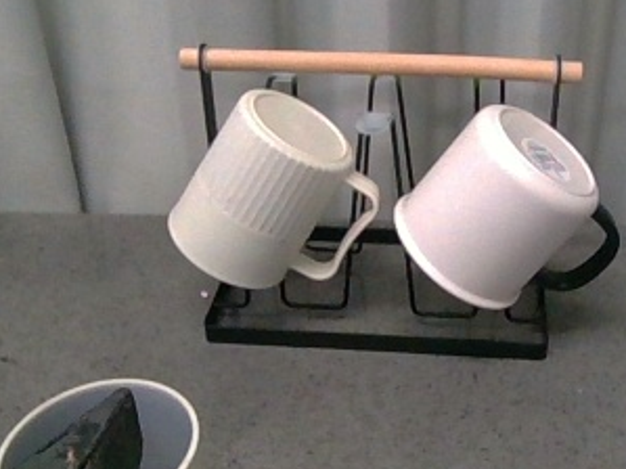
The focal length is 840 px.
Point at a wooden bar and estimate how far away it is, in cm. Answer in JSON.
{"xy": [275, 61], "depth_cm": 51.9}
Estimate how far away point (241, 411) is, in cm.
49.7
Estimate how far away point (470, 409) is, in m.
0.500
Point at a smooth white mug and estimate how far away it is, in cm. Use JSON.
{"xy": [511, 187], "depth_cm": 44.6}
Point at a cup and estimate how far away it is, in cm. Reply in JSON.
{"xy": [275, 166], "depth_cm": 46.1}
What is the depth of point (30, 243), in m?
0.655
